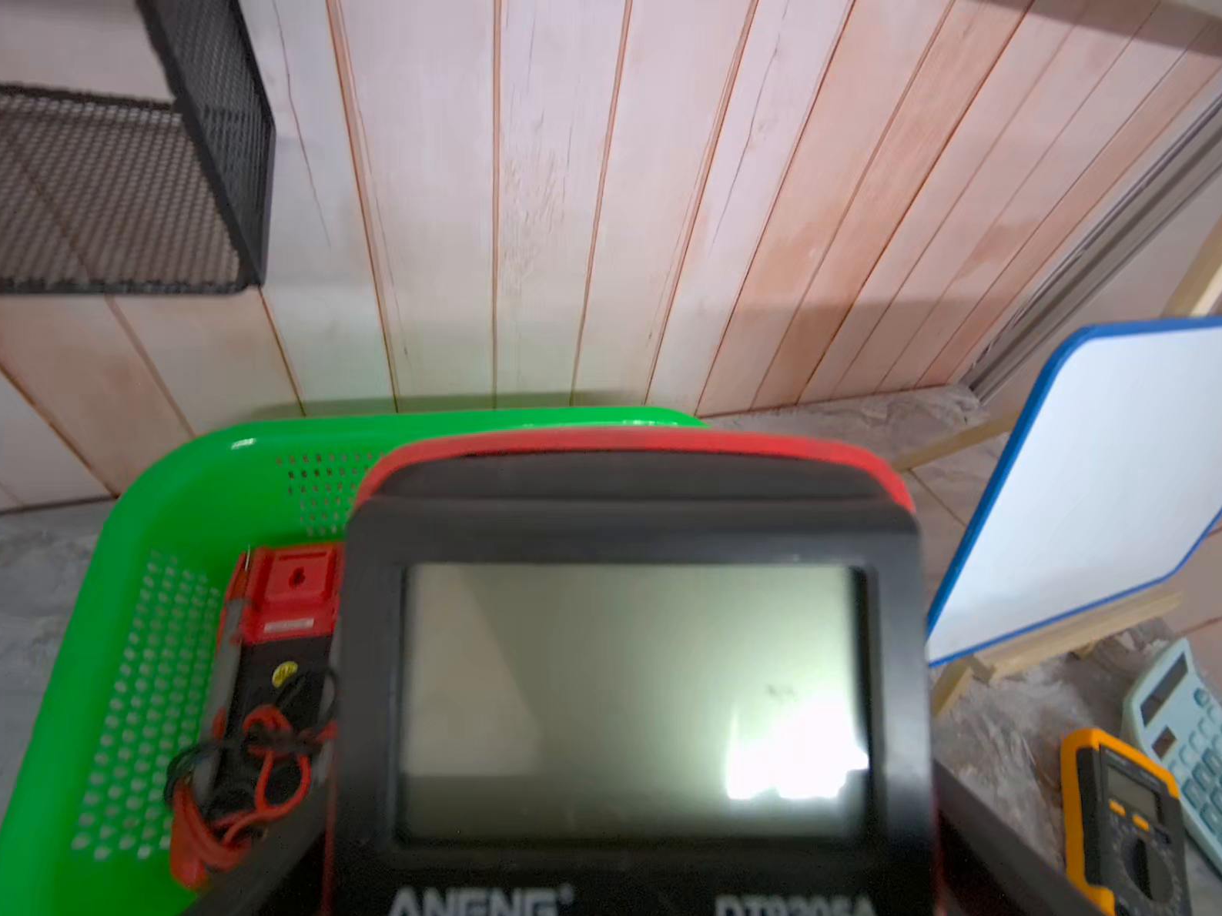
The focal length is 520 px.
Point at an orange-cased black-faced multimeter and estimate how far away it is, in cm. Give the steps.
Pixel: (1119, 793)
Endpoints: (1066, 831), (1182, 822)
Apparent size = sqrt((1182 - 1066)^2 + (831 - 822)^2) = 116 px
Physical size: about 8.7 cm
Distance = focal length * physical size / apparent size = 520 * 8.7 / 116 = 39.0 cm
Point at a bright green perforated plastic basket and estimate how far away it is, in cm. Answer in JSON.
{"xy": [262, 483], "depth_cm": 32.0}
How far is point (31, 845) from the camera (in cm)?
19.7
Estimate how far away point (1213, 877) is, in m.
0.387
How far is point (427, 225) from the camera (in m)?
0.317
